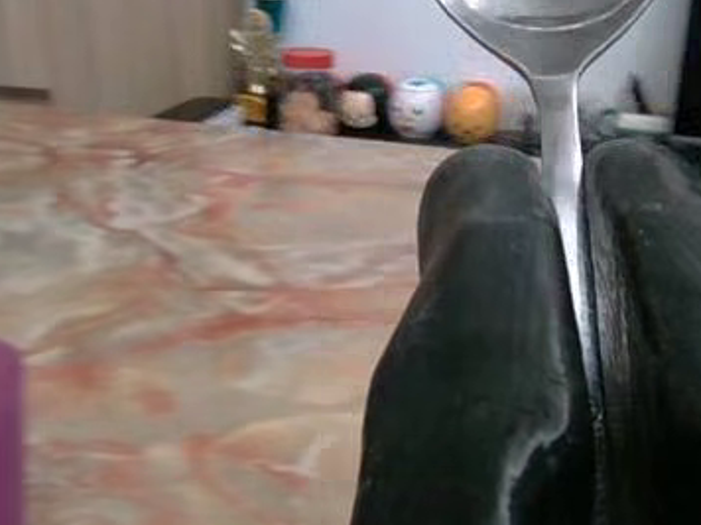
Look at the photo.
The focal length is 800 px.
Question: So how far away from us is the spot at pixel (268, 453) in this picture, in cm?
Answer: It's roughly 38.3 cm from the lens.

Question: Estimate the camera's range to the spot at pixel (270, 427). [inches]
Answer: 15.7 in from the camera.

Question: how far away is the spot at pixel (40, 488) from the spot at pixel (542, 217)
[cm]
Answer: Just about 33.9 cm.

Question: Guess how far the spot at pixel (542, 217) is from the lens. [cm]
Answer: It's roughly 7.7 cm from the lens.

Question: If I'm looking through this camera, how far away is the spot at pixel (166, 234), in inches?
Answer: Depth: 24.7 in.

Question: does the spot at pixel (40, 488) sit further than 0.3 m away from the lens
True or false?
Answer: True.

